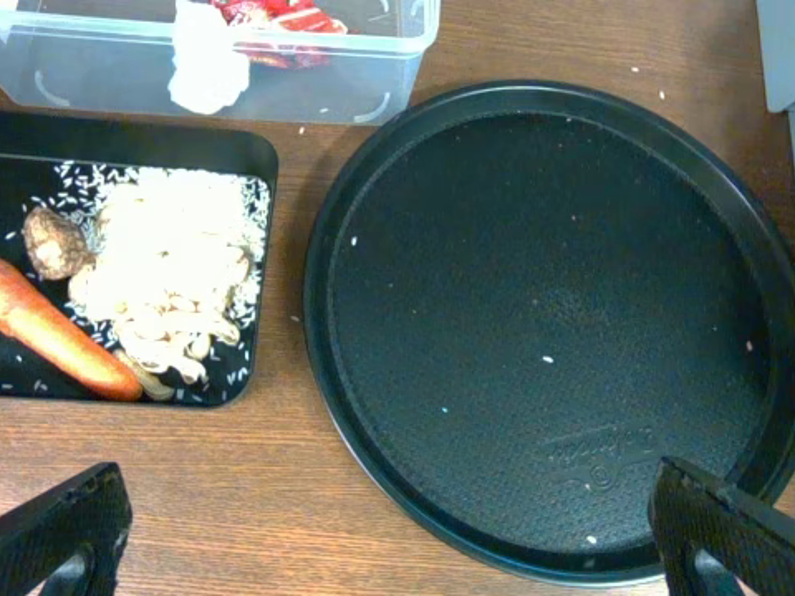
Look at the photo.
- How far is the shallow black tray located at (560, 322) in front of your fingers, counting only the direction they point (centimetres)? Roughly is fine.
- 27 cm
- Is the shallow black tray located at (560, 322) left or right of the gripper, and by how much (centimetres)? Roughly is fine.
- Right by 12 cm
